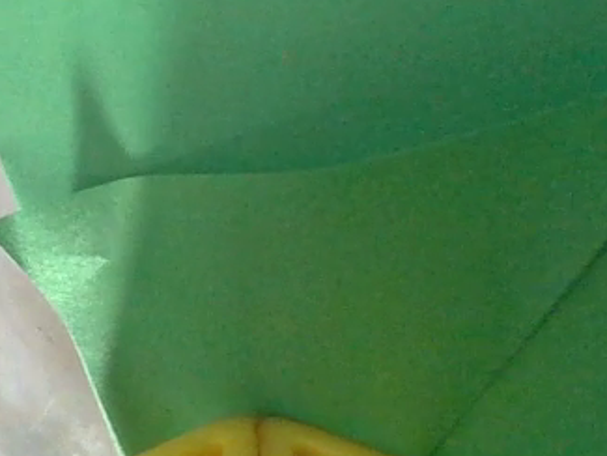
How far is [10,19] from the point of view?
0.319 ft

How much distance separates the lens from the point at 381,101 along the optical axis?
0.210 ft

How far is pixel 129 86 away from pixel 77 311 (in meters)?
0.042

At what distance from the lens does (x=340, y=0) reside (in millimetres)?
63

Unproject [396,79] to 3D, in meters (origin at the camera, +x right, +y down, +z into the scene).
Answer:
(0.008, -0.013, 0.062)

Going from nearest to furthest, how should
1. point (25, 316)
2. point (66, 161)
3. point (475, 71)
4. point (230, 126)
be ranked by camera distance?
point (475, 71)
point (230, 126)
point (66, 161)
point (25, 316)

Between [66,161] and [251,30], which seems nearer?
[251,30]

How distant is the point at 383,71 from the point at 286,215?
21mm

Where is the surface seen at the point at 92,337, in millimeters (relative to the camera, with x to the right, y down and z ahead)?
(-33, 17, 113)

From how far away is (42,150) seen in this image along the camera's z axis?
0.105m

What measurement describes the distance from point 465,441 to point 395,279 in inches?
0.68

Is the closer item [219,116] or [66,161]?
[219,116]

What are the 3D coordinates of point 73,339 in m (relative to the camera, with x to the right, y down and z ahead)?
(-0.036, 0.018, 0.116)

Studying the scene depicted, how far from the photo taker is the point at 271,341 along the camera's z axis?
8.7 cm

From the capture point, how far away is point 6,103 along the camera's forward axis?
10.6cm

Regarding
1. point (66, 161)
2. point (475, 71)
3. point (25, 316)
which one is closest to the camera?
point (475, 71)

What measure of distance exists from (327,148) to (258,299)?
0.92 inches

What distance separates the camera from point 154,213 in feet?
0.300

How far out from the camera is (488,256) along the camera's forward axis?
64 mm

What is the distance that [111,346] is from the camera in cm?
11.1

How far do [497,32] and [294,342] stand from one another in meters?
0.043

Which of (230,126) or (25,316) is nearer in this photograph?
(230,126)
